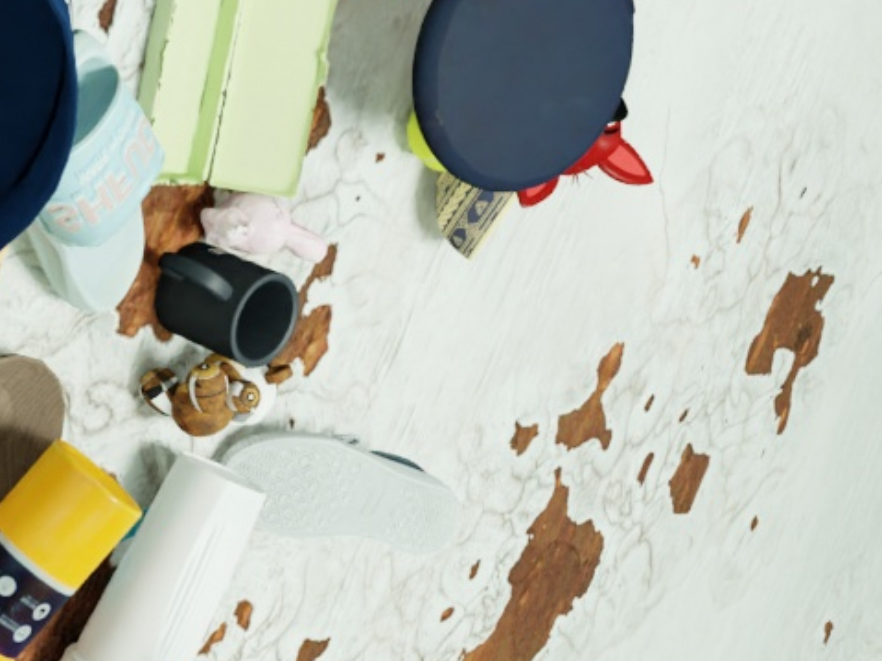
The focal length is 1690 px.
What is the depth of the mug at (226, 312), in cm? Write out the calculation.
Edge pixels: (159, 265), (296, 322)
Actual span parallel to the image plane: about 10.6 cm
Apparent span = sqrt((296 - 159)^2 + (322 - 265)^2) = 148 px
Distance from the camera = focal length * actual span / apparent span = 1690 * 10.6 / 148 = 121.0 cm
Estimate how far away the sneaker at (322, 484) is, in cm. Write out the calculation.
Edge pixels: (221, 464), (455, 496)
Actual span parallel to the image plane: about 19.4 cm
Apparent span = sqrt((455 - 221)^2 + (496 - 464)^2) = 236 px
Distance from the camera = focal length * actual span / apparent span = 1690 * 19.4 / 236 = 138.9 cm
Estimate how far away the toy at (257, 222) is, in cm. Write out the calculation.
Edge pixels: (201, 225), (328, 243)
Actual span parallel to the image plane: about 9.4 cm
Apparent span = sqrt((328 - 201)^2 + (243 - 225)^2) = 128 px
Distance from the camera = focal length * actual span / apparent span = 1690 * 9.4 / 128 = 124.1 cm
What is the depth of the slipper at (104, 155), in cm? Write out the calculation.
Edge pixels: (118, 71), (63, 300)
Actual span parallel to the image plane: about 14.6 cm
Apparent span = sqrt((118 - 63)^2 + (300 - 71)^2) = 236 px
Distance from the camera = focal length * actual span / apparent span = 1690 * 14.6 / 236 = 104.6 cm
